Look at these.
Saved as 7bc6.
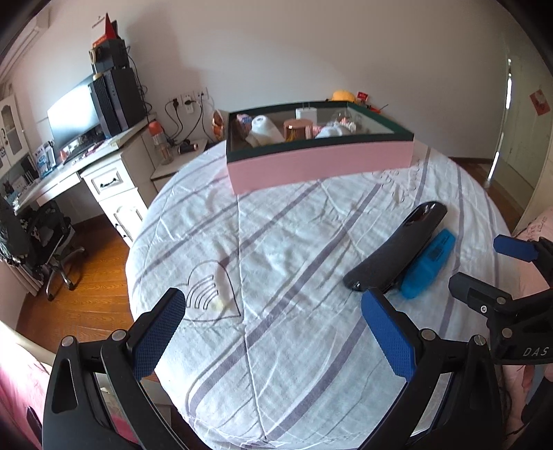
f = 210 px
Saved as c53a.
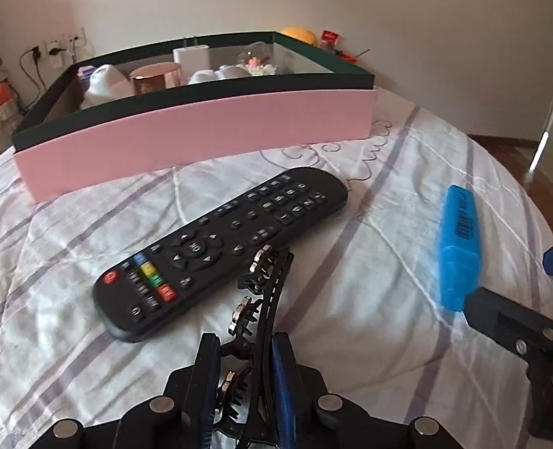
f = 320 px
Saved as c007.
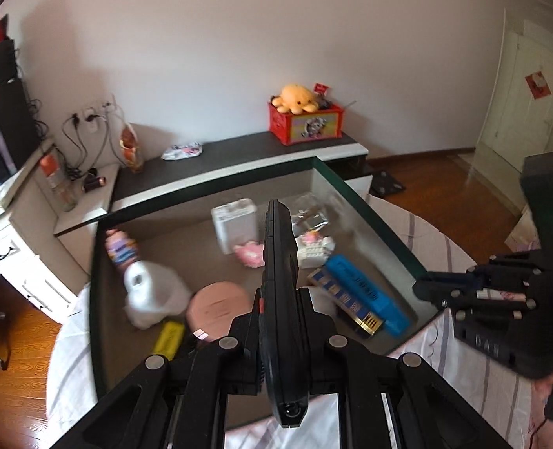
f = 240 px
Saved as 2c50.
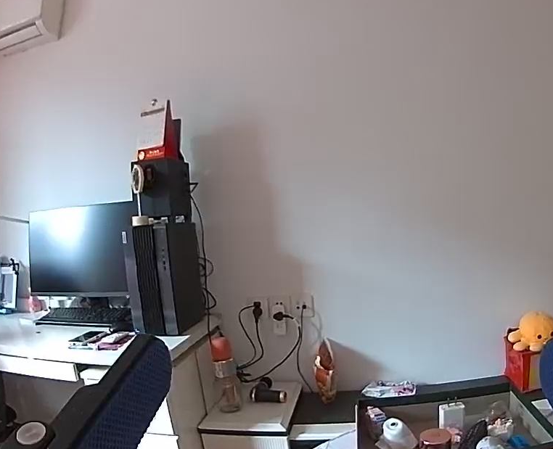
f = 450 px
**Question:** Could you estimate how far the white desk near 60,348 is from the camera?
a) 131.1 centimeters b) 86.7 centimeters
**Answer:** a

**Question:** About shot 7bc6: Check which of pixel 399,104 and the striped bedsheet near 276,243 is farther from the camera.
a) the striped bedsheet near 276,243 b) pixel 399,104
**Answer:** b

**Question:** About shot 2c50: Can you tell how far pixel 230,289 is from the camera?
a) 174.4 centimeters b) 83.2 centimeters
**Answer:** a

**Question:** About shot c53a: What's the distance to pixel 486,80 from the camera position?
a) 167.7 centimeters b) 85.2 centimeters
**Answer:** a

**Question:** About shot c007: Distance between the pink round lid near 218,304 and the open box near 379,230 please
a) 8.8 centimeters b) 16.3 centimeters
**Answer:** b

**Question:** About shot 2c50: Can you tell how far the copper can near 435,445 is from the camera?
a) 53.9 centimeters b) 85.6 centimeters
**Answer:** a

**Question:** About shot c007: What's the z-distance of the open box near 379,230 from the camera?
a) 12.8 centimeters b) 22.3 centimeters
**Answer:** b

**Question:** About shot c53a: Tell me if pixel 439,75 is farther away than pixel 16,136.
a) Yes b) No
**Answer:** a

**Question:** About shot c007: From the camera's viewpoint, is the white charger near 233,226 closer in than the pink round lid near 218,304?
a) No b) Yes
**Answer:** a

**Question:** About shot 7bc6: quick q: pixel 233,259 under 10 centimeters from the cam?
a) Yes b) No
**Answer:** b

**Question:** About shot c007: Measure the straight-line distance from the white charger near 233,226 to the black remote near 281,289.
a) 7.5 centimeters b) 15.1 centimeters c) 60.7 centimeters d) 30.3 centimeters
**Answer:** b

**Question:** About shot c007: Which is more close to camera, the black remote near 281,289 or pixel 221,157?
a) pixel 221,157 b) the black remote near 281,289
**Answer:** b

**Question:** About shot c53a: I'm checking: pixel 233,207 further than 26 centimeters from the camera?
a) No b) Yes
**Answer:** a

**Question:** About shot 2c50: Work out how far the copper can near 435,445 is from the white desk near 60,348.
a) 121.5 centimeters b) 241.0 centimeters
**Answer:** a

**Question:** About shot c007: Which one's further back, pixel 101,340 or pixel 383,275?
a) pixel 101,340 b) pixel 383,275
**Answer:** b

